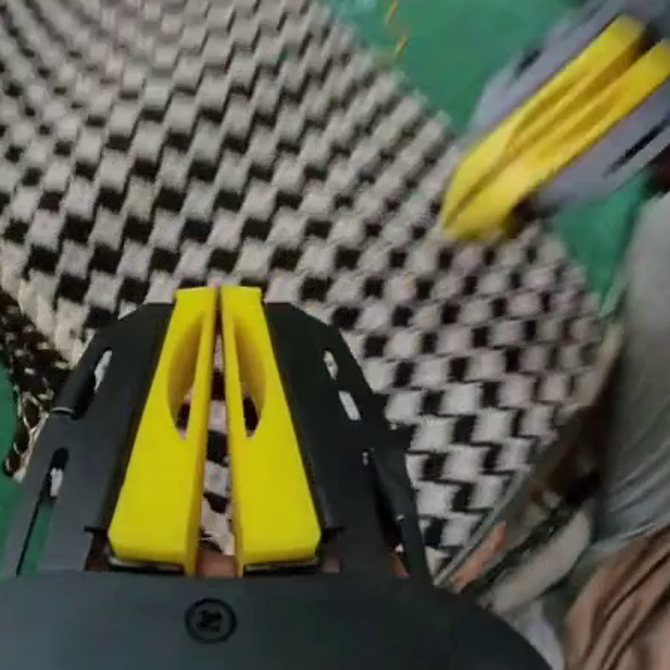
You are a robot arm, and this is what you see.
- How far away from the viewer does the spot at pixel (266, 640) sit?
A: 5 centimeters
B: 10 centimeters
- A
- Tell me how far into the scene the spot at pixel (354, 597) sits, measured from the camera.
A: 10 centimeters
B: 17 centimeters
C: 5 centimeters
D: 3 centimeters
- C
- distance the spot at pixel (47, 645) and the spot at pixel (354, 597)
A: 17 centimeters
B: 33 centimeters
C: 8 centimeters
D: 4 centimeters
- D
- Let me know the depth of the spot at pixel (26, 637).
A: 1 centimeter
B: 2 centimeters
C: 4 centimeters
- C
- Estimate the distance between the camera and the spot at pixel (120, 588).
A: 2 centimeters
B: 3 centimeters
C: 5 centimeters
D: 1 centimeter
- C
